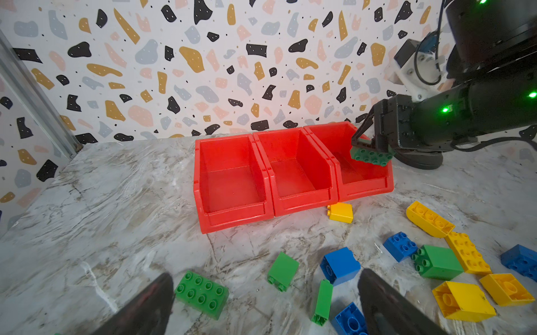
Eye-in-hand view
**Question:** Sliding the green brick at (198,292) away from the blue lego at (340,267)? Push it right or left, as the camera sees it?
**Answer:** left

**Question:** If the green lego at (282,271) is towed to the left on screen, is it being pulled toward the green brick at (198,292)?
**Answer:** yes

